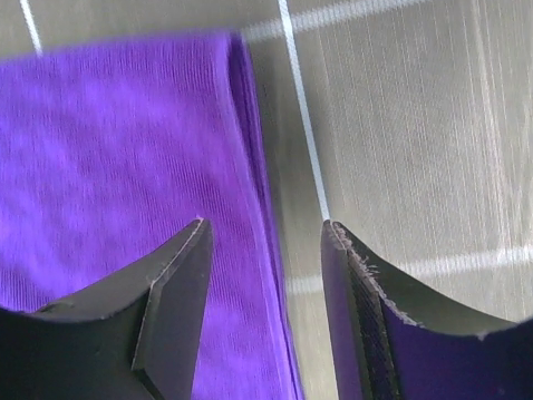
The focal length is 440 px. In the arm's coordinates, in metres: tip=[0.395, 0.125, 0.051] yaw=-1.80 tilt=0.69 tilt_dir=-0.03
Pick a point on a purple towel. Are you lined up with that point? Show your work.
Purple towel: pixel (64, 162)
Going straight down, the gripper lands at: (280, 206)
Offset right in the picture ≈ -0.095 m
Offset up in the picture ≈ 0.017 m
Picture right, in the arm's axes = (cos(yaw), sin(yaw)) = (cos(-1.80), sin(-1.80)) = (-0.227, -0.974)
Picture up, in the arm's axes = (-sin(yaw), cos(yaw)) = (0.974, -0.227)
Move = offset right · picture right + offset up · picture up = -0.095 · (-0.227, -0.974) + 0.017 · (0.974, -0.227) = (0.038, 0.089) m
Target = tip + move = (0.395, 0.125) + (0.038, 0.089) = (0.433, 0.214) m
Length of the move = √(0.038² + 0.089²) = 0.097 m
Lined up (within 0.02 m)? 0.097 ≥ 0.02, so no
